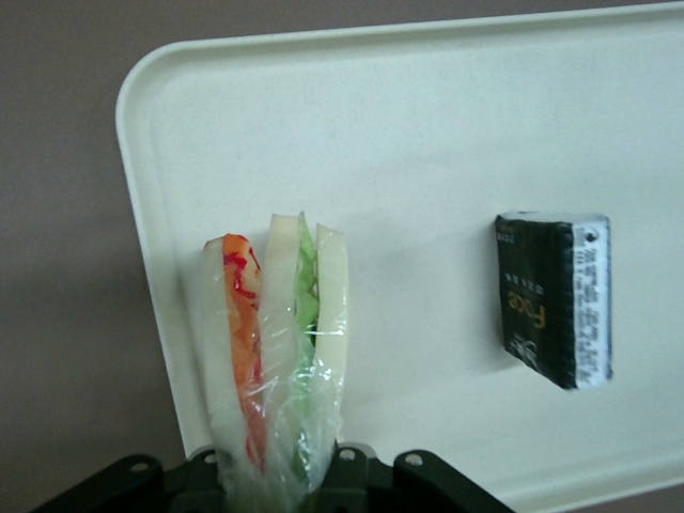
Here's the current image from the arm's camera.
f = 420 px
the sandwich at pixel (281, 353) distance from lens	0.113 m
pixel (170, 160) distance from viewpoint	0.199 m
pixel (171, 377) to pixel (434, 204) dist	0.160 m
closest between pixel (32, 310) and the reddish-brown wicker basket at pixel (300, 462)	Not in frame
